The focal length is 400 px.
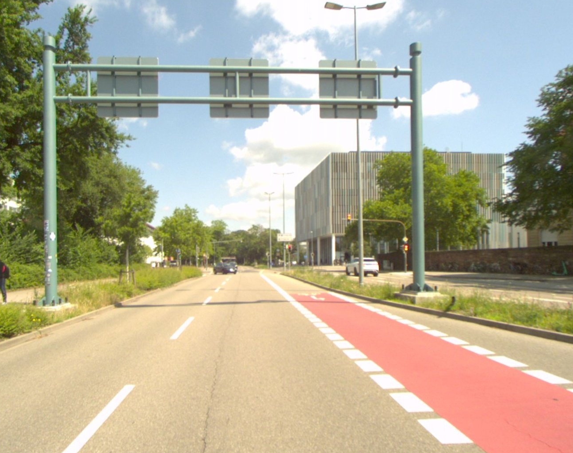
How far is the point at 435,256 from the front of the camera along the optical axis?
48368mm

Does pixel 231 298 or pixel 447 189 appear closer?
pixel 231 298

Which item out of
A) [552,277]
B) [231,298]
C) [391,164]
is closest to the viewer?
[231,298]

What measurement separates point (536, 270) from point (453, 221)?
19547 millimetres

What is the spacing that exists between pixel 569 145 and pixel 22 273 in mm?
32793

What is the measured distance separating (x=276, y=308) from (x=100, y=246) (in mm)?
23847

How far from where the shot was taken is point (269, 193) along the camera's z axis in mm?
77680

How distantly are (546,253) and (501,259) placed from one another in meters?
4.58

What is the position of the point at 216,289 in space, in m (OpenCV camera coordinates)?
(-4.00, 3.49, 21.55)

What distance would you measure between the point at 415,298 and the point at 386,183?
4885 cm

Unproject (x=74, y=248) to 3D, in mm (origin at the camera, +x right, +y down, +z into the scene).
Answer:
(-12959, 1306, 22944)

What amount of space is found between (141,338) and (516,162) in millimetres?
30895

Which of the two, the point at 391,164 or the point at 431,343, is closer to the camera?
the point at 431,343

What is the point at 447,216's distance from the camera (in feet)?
181

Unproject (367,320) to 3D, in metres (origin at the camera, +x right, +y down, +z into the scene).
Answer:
(1.92, 2.36, 10.22)

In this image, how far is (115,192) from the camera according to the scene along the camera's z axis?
3499 cm

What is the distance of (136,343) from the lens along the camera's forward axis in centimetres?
783

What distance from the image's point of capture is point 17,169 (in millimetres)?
19020

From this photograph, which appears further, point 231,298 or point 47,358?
point 231,298

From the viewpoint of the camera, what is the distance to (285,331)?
352 inches

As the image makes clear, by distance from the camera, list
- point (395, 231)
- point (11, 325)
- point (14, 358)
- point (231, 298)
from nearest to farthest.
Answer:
point (14, 358), point (11, 325), point (231, 298), point (395, 231)

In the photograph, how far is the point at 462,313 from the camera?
996 centimetres

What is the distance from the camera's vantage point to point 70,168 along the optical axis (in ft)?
78.1
